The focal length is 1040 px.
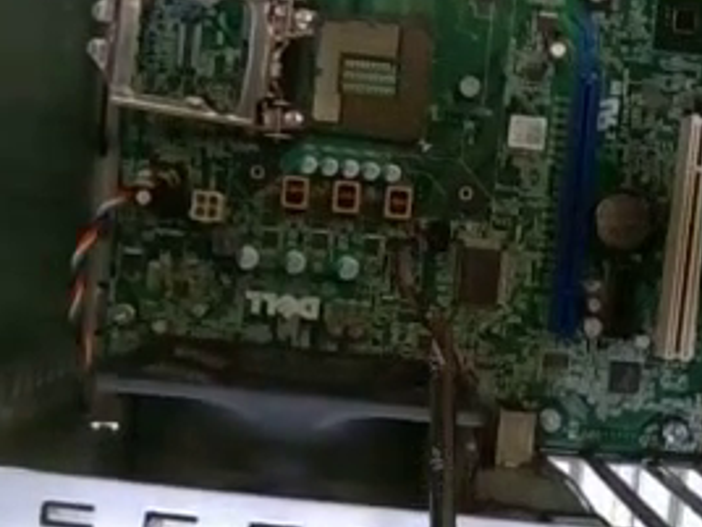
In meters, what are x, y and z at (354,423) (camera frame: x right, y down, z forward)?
(0.001, 0.036, 0.234)

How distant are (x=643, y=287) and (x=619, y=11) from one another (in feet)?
0.322

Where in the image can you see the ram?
[441,428]

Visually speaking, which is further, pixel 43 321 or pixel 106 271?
pixel 106 271

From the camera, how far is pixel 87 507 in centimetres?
21.7

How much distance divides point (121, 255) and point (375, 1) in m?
0.128

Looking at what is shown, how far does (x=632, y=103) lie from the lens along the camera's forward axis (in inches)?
14.59

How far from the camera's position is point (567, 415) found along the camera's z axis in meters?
0.377

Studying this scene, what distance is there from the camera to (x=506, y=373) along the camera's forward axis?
1.233 ft

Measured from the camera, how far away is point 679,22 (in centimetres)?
36.8

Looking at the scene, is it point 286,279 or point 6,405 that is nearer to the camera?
point 6,405

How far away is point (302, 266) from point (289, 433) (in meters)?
0.137

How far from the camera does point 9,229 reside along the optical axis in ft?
0.955

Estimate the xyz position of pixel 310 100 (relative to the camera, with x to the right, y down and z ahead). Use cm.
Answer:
(-1.4, -5.7, 37.1)

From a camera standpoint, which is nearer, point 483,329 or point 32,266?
point 32,266

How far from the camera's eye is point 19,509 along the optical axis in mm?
218

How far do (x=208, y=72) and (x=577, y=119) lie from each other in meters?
0.132

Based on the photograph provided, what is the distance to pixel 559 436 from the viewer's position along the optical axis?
37.7cm
